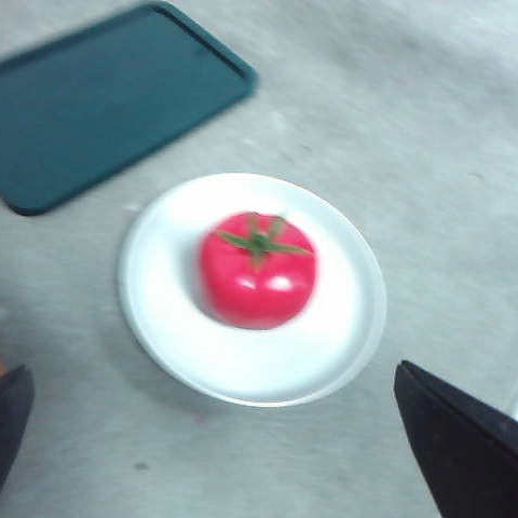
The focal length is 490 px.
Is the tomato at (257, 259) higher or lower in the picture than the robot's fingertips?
In the picture, the tomato at (257, 259) appears higher than the robot's fingertips.

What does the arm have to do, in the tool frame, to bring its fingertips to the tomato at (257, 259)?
Go 0.9 inches right, 1.3 inches down and 6.9 inches forward.

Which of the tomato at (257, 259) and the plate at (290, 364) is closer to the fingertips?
The tomato is nearer.

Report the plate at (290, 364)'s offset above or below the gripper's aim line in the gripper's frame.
The gripper's vertical error to the plate at (290, 364), expressed in its own frame, is 4.4 inches down.

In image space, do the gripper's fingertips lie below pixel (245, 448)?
No.

